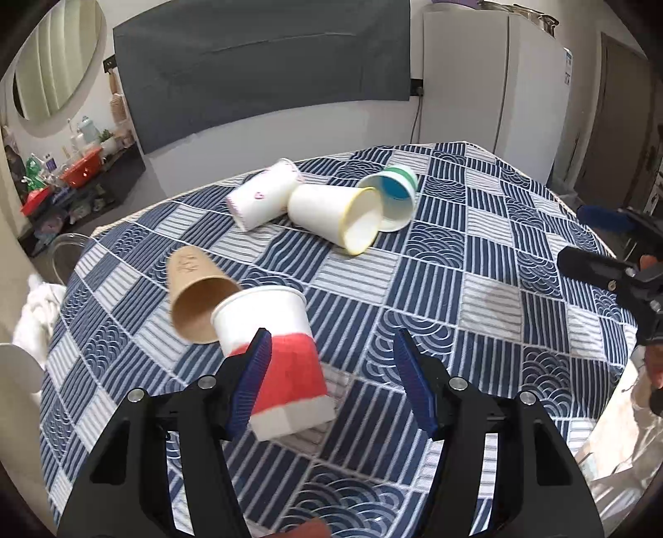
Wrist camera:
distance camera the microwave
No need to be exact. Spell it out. not visible
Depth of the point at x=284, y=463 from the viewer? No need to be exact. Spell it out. fourteen centimetres
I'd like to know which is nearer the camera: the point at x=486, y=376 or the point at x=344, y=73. the point at x=486, y=376
